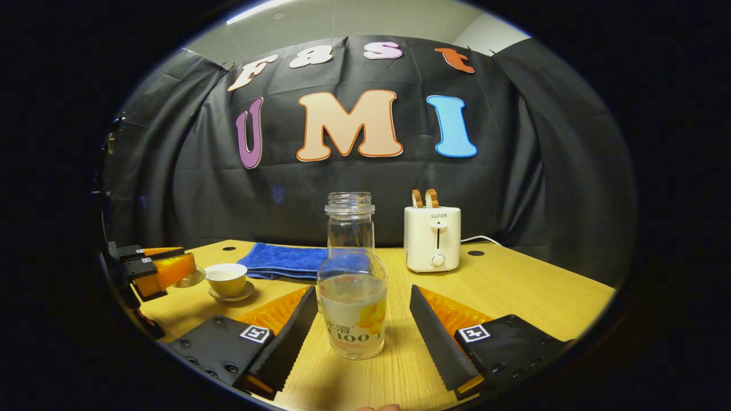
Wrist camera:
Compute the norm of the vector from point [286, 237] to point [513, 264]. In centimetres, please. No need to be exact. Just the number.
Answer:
78
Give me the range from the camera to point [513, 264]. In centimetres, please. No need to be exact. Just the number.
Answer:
35
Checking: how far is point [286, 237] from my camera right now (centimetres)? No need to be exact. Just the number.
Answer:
67
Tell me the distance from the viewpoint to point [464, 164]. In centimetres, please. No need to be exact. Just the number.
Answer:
56
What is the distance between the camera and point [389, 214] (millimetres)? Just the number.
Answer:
616
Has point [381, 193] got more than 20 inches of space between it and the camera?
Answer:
Yes.
